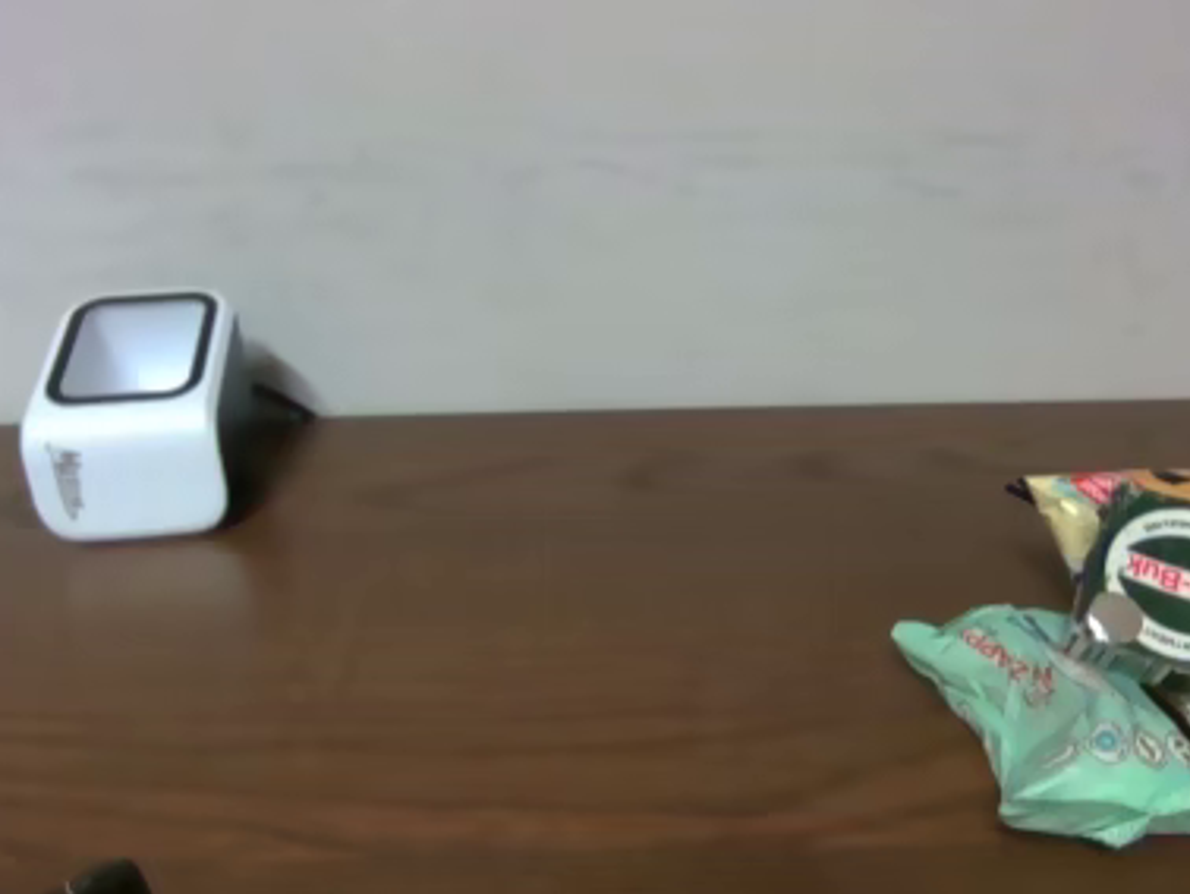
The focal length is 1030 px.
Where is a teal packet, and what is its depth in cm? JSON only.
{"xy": [1103, 775], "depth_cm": 30.7}
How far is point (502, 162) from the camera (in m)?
0.542
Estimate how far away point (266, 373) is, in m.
0.603
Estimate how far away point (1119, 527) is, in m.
0.355
